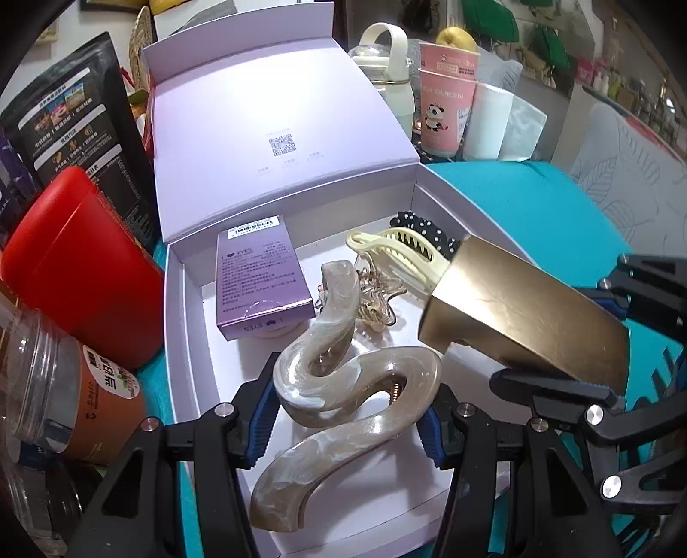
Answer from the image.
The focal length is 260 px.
Q1. Estimate the camera's range to the purple carton near (x=262, y=279).
A1. Judging by eye, the purple carton near (x=262, y=279) is 138 millimetres from the camera.

Q2. What distance is there between the gold box near (x=528, y=309) and the polka-dot scrunchie near (x=430, y=228)?
A2. The real-world distance between the gold box near (x=528, y=309) and the polka-dot scrunchie near (x=430, y=228) is approximately 132 millimetres.

Q3. Is the polka-dot scrunchie near (x=430, y=228) nearer the camera than the open lilac gift box near (x=180, y=326), or is it the reverse?
A3. Comparing how far the polka-dot scrunchie near (x=430, y=228) and the open lilac gift box near (x=180, y=326) are from the camera, the nearer is the open lilac gift box.

Q4. Which is more close to camera, the gold box near (x=528, y=309) or the teal mat near (x=537, y=206)?
A4. Weighing the gold box near (x=528, y=309) against the teal mat near (x=537, y=206) for camera distance, the nearer is the gold box.

Q5. The white bottle near (x=387, y=73) is less than 400 millimetres from camera, true? Answer yes or no.
A5. Yes

